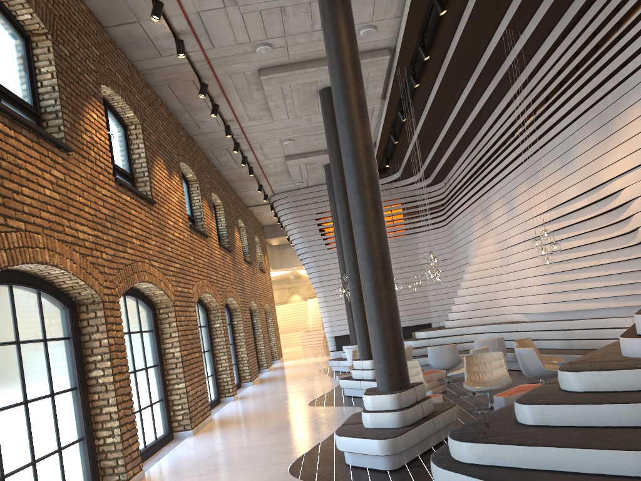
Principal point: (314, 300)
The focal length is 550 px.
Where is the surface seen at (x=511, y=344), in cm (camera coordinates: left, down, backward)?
(-417, 93, -1165)

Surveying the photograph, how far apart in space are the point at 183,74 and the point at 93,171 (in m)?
3.74

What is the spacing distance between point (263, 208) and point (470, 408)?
14986 millimetres

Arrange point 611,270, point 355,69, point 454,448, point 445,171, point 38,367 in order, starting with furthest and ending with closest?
point 445,171
point 611,270
point 355,69
point 38,367
point 454,448

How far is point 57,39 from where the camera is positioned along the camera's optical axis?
6.23m

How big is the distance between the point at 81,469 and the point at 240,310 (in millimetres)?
9945

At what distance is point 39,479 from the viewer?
5.24 m

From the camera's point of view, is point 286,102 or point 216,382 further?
point 216,382

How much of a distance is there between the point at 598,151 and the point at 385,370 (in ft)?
14.6

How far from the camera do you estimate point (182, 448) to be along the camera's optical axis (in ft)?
27.2

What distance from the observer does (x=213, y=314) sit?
13.0 metres

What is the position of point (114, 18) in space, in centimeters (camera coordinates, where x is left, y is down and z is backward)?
(275, -389, -763)

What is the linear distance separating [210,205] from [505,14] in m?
7.86

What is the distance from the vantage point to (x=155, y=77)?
374 inches

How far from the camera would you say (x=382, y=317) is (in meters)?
6.10

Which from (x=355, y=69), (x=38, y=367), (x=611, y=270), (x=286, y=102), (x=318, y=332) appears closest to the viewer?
(x=38, y=367)

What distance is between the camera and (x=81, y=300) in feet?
20.9

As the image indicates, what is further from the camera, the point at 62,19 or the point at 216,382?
the point at 216,382

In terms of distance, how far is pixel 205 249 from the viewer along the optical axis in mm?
12259

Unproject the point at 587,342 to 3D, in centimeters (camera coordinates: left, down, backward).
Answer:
(-479, 75, -968)

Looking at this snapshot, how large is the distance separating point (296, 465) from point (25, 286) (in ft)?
11.3

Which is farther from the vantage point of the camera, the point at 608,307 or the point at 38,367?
the point at 608,307

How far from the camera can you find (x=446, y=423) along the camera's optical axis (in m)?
6.36
